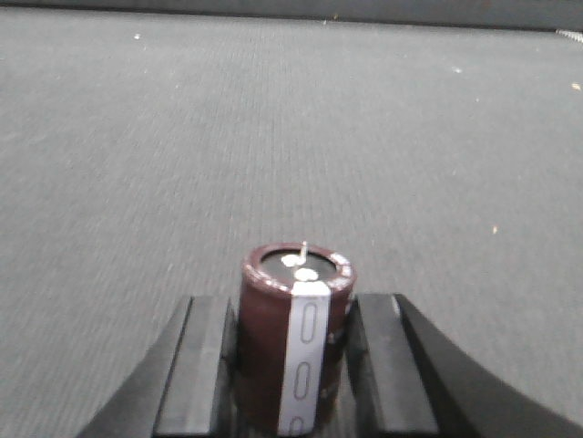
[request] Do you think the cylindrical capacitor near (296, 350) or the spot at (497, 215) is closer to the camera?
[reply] cylindrical capacitor near (296, 350)
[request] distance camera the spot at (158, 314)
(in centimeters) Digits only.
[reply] 14.7
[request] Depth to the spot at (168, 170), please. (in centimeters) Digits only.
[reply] 22.4
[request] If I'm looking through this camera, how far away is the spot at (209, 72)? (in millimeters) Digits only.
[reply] 339
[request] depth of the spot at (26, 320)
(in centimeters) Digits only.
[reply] 14.1
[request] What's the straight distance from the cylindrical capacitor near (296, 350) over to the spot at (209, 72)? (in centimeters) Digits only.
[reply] 27.6
